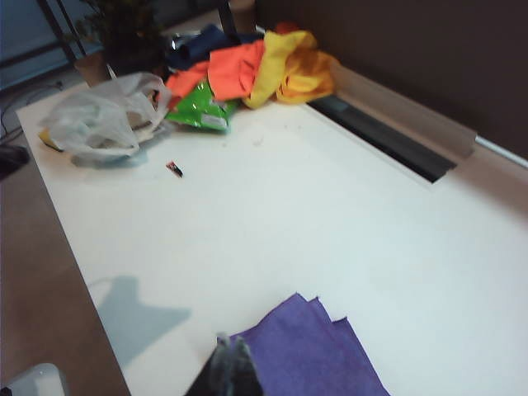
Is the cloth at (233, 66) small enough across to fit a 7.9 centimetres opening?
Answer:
No
